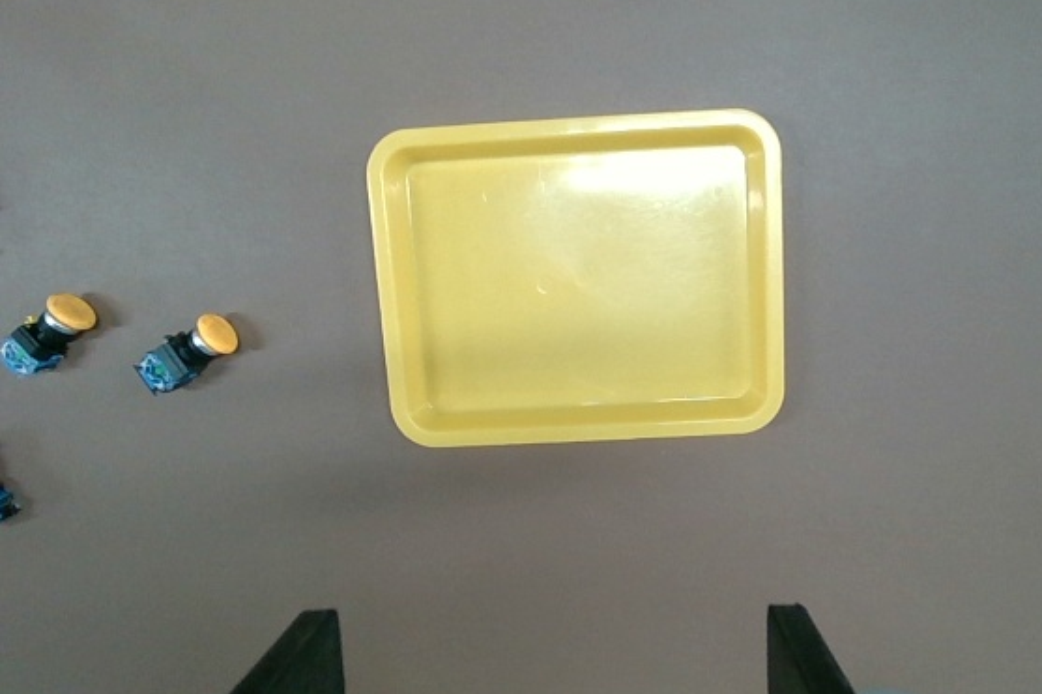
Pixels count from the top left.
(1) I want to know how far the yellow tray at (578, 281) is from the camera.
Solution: 61.7 cm.
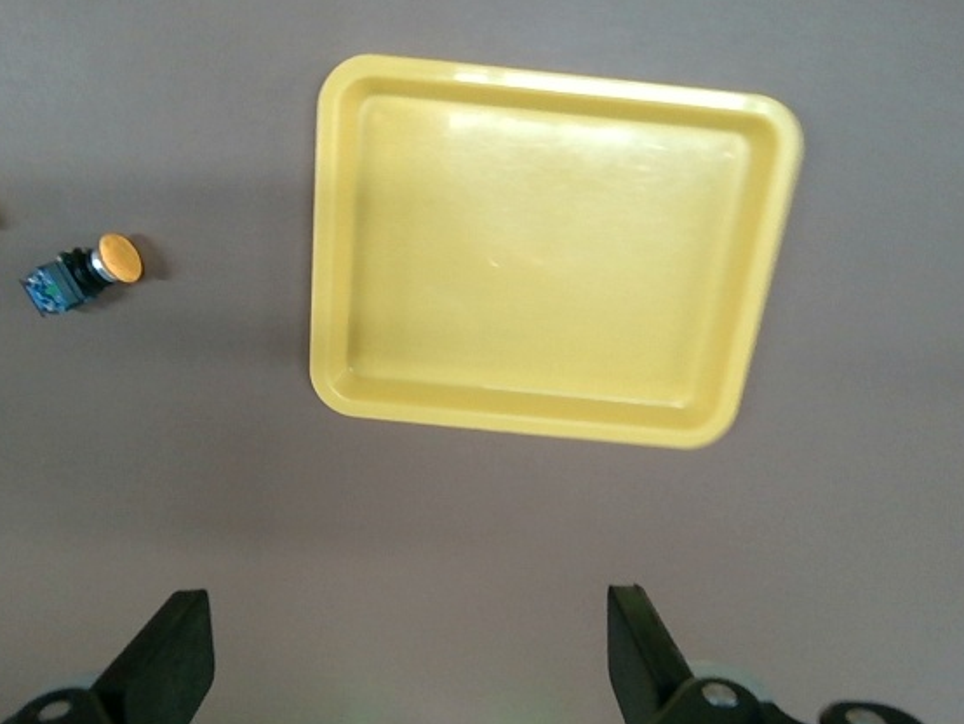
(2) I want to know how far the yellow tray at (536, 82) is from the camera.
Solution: 45.4 cm.
